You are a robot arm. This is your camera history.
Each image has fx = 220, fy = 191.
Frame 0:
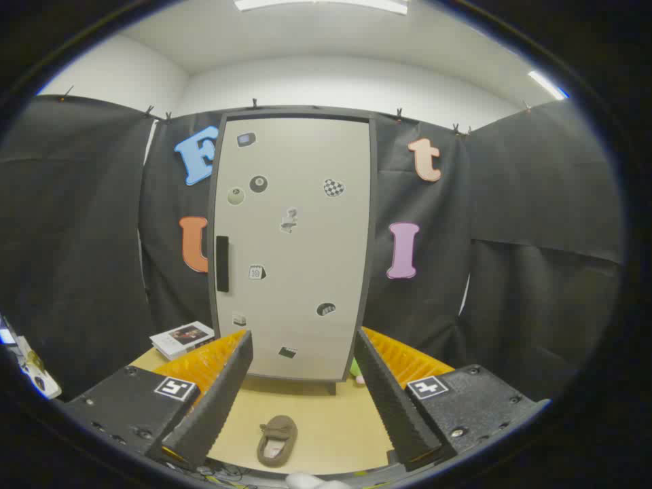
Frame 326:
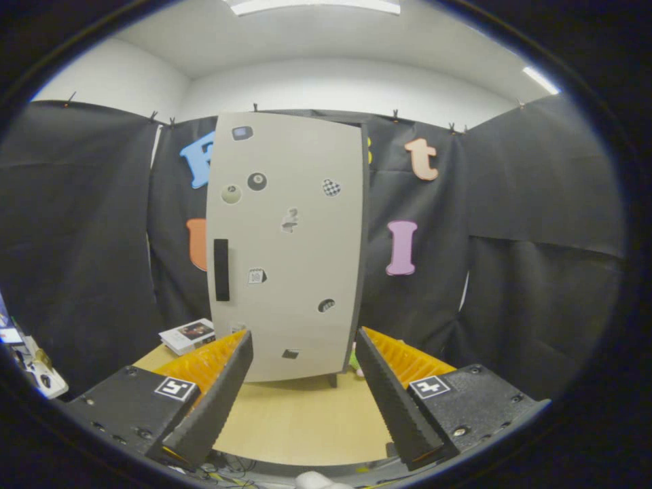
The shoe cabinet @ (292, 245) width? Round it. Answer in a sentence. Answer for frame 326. My estimate is 37 cm.
